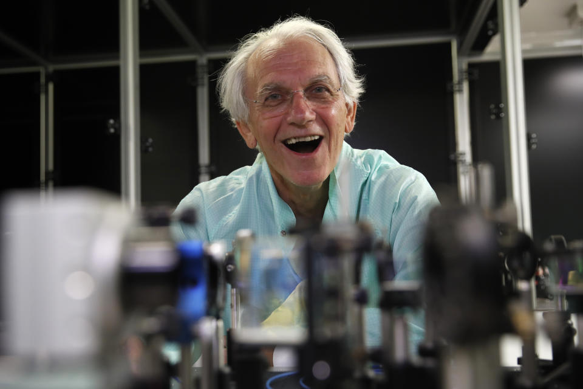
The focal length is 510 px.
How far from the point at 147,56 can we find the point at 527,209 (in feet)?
8.07

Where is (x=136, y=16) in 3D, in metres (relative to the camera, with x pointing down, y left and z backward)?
(-1.00, 0.87, -2.88)

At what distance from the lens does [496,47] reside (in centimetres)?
299

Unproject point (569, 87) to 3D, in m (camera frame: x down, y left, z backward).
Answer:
(-0.63, -1.63, -3.02)

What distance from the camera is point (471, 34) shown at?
3.15 m

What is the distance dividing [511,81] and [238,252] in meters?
2.37

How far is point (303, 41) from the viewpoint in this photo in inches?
63.8

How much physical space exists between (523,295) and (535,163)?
265 centimetres

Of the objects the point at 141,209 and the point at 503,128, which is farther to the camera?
the point at 503,128

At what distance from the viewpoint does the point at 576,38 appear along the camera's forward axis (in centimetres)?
301

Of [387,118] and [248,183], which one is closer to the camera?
[248,183]

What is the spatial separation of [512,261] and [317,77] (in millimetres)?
1037

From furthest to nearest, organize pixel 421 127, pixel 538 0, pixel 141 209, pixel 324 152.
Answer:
pixel 421 127 → pixel 538 0 → pixel 324 152 → pixel 141 209

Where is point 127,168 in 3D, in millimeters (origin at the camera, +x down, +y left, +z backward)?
(-138, 878, -2762)

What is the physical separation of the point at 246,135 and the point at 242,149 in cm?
167

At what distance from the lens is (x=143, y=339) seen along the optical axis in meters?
0.58

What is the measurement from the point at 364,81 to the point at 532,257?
2874 mm

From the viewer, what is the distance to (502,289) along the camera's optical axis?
0.52 m

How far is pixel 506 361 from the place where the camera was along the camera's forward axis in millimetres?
1034

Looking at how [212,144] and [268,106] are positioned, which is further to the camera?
[212,144]

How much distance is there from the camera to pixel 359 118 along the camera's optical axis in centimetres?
344

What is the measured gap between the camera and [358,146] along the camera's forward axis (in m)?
3.43

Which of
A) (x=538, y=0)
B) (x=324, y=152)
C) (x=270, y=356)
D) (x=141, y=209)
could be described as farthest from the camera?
(x=538, y=0)
